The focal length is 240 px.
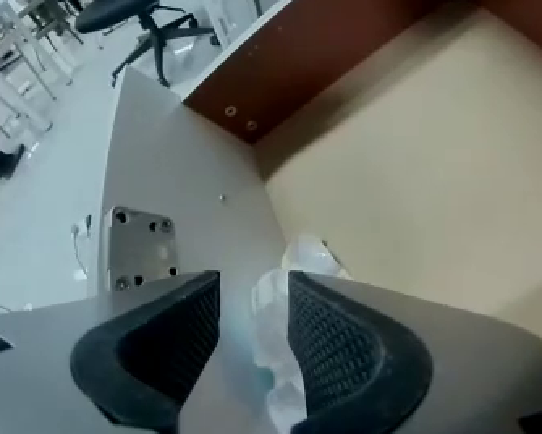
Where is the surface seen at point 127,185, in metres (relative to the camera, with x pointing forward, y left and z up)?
(0.118, 0.076, 0.014)

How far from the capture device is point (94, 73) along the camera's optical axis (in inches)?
50.64

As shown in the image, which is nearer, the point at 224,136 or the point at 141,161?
the point at 141,161

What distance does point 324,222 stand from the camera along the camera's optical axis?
19.9 centimetres

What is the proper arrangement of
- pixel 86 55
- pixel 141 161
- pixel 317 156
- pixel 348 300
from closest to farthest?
pixel 348 300
pixel 141 161
pixel 317 156
pixel 86 55

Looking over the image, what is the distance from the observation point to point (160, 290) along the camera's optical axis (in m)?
0.093

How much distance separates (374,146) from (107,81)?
167.4 cm

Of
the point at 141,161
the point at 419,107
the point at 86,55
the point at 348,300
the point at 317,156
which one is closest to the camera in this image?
the point at 348,300

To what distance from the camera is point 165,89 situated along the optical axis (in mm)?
176

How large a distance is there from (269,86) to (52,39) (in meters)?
3.402

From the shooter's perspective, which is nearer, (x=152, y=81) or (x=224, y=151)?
(x=152, y=81)

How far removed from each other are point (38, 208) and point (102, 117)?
1.868 ft

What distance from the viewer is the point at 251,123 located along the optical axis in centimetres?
22.9

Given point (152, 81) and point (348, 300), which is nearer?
point (348, 300)

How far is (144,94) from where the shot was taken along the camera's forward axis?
15.3 cm

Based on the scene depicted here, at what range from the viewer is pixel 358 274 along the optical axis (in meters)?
0.178

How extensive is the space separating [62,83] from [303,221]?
90.03 inches

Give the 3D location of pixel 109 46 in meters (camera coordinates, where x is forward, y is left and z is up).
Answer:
(1.404, 1.314, 1.286)

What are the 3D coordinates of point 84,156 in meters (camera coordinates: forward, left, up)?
(0.974, 0.892, 0.245)

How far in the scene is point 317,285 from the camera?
0.103m

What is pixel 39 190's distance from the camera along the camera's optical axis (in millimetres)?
971

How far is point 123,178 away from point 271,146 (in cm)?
15.6

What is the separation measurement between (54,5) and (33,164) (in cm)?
189.6
